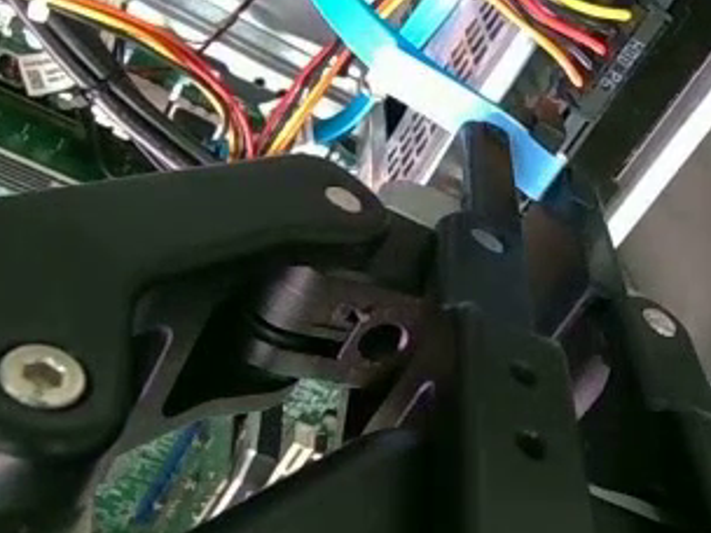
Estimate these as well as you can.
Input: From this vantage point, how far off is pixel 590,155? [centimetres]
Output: 18.7
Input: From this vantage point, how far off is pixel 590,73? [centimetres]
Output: 16.9
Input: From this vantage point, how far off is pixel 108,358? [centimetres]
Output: 7.6
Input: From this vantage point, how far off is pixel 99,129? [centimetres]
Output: 30.9
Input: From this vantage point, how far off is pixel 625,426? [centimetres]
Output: 10.9
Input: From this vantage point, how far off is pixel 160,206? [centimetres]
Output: 9.6
